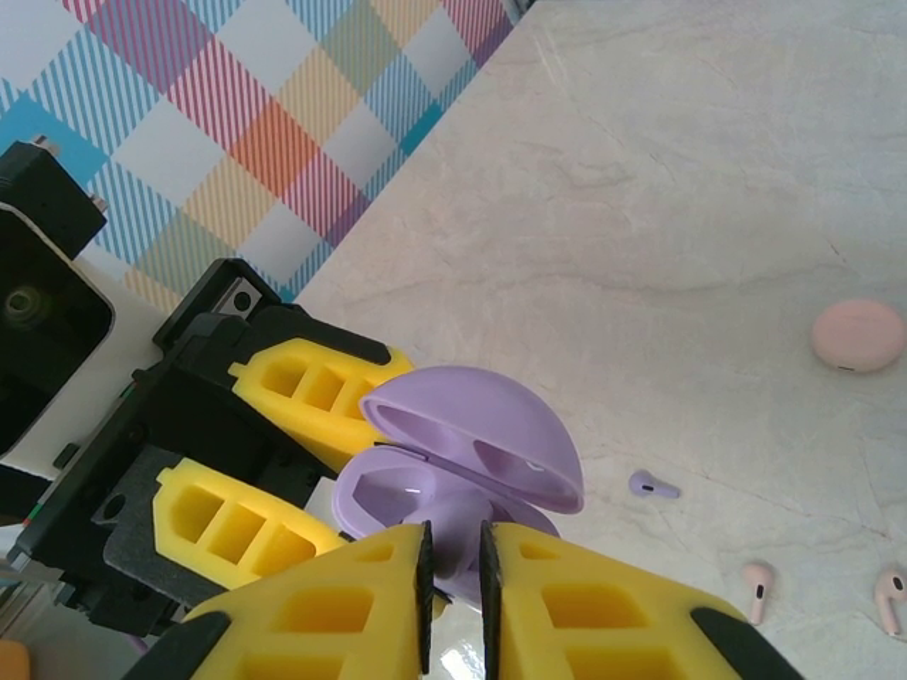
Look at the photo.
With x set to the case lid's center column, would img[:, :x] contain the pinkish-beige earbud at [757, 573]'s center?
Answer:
no
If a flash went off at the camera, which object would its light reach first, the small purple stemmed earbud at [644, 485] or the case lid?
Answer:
the case lid
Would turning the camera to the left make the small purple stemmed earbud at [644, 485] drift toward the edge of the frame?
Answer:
yes
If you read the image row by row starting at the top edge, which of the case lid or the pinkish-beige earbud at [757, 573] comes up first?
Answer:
the case lid
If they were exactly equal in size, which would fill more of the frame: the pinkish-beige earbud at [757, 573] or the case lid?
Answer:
the case lid
